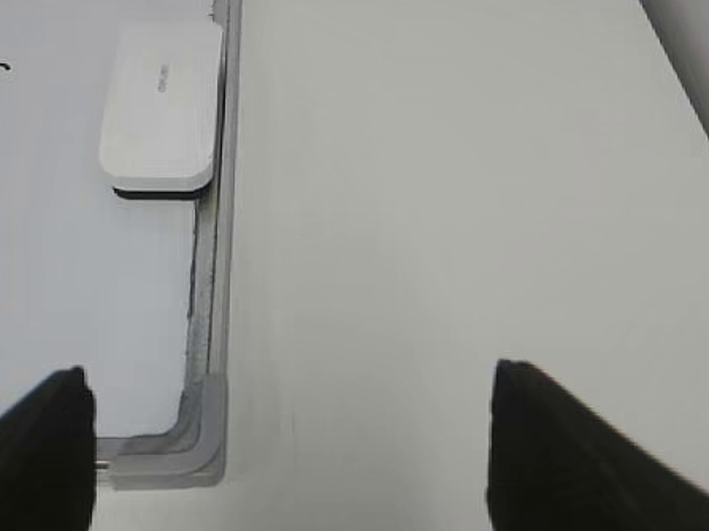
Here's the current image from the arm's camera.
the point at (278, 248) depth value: 16.1 inches
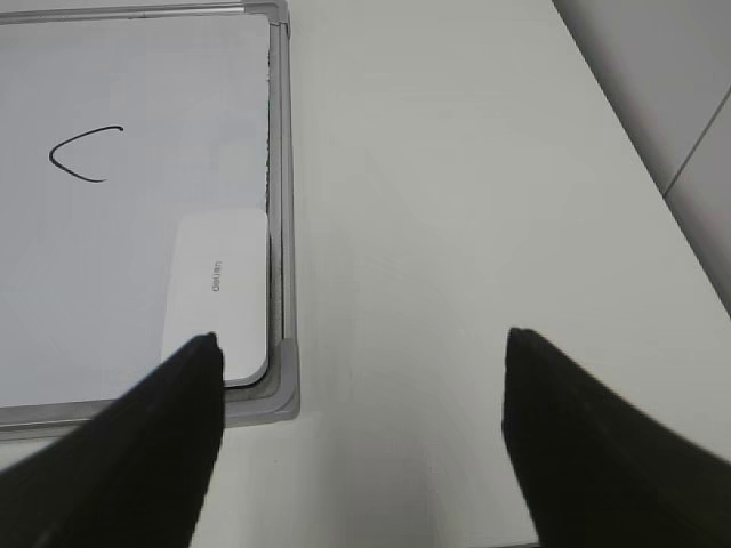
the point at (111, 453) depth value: 2.9 inches
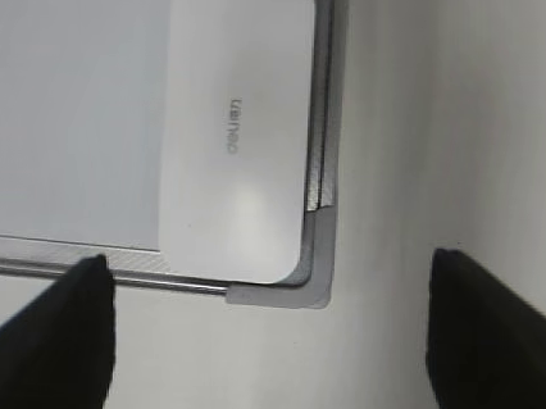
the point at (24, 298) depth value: 12.2 inches
